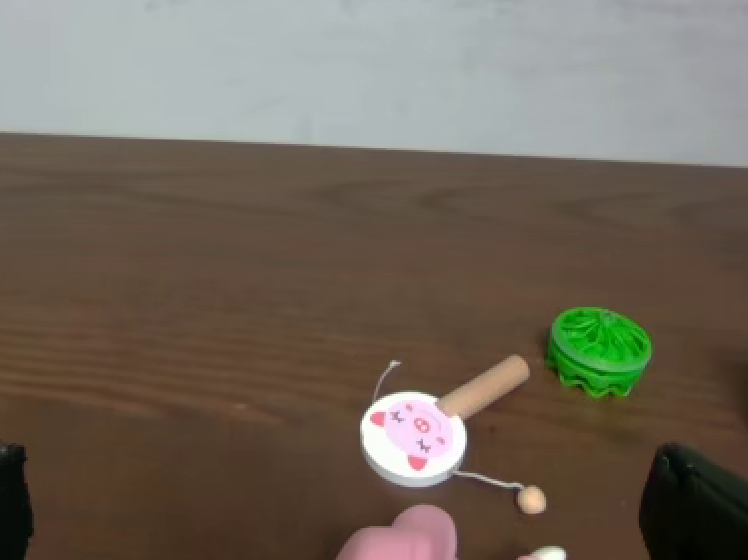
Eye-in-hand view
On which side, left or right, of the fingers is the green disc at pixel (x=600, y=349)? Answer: Should be right.
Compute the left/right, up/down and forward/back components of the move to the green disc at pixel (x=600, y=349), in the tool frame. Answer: Move 14.4cm right, 12.4cm down and 21.3cm forward.
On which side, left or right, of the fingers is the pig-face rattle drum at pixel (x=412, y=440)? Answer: Should be right.
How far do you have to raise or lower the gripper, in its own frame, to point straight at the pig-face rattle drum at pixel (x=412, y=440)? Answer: Shift 13.9cm down.
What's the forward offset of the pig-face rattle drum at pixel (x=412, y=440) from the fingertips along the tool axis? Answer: Approx. 16.1cm.
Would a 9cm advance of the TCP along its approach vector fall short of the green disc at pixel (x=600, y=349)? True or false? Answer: true
